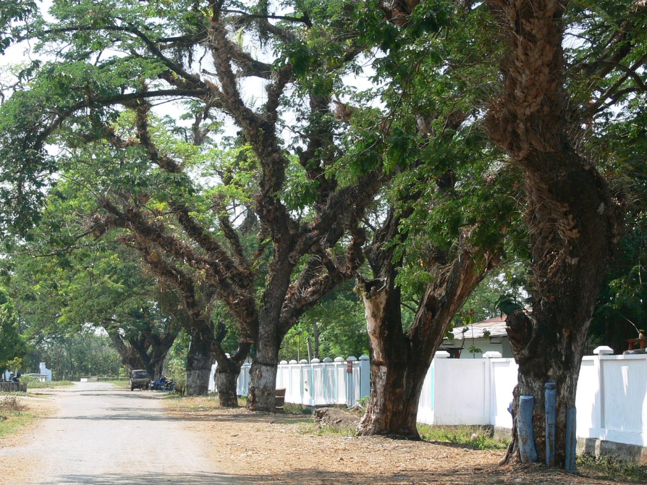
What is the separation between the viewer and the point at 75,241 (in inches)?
803

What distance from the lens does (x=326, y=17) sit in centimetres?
1595

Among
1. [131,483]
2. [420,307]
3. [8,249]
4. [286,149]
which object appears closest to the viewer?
[131,483]

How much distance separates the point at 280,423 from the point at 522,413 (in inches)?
403

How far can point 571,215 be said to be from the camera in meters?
8.66

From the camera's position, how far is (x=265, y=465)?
10.5 m

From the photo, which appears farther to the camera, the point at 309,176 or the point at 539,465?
the point at 309,176

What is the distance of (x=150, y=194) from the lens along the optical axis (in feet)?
65.9

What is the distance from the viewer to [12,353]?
46.1 m

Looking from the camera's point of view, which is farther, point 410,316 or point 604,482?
point 410,316

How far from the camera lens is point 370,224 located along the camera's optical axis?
65.9 feet

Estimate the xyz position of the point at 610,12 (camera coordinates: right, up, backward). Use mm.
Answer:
(3790, 3041, -9492)

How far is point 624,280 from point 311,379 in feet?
57.8

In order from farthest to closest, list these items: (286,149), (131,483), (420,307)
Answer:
1. (286,149)
2. (420,307)
3. (131,483)

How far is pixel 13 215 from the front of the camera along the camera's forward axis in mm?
16266

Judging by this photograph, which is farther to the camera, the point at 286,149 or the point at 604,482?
the point at 286,149

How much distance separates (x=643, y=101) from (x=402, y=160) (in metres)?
4.43

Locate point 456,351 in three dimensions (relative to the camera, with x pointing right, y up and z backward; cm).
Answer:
(411, -336, -2219)

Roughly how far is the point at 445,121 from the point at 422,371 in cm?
528

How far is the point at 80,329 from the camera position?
1534 inches

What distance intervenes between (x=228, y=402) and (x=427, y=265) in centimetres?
1560

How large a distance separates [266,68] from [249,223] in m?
10.3

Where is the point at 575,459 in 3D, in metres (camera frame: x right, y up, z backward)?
(3.25, -2.81, -9.28)
